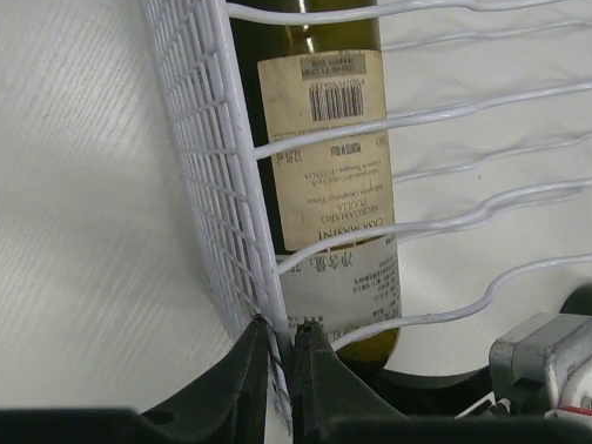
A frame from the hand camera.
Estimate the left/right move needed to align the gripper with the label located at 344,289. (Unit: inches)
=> 1 in right.
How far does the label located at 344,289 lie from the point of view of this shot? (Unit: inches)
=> The depth is 8 in.
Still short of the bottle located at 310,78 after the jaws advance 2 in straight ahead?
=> yep
